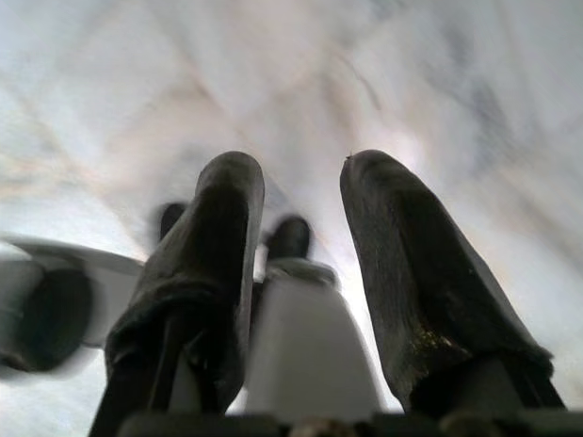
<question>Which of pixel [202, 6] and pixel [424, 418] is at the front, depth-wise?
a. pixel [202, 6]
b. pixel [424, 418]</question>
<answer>b</answer>
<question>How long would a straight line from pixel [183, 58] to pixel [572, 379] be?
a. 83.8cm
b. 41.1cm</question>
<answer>a</answer>
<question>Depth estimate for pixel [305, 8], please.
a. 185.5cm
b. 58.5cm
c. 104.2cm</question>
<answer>b</answer>
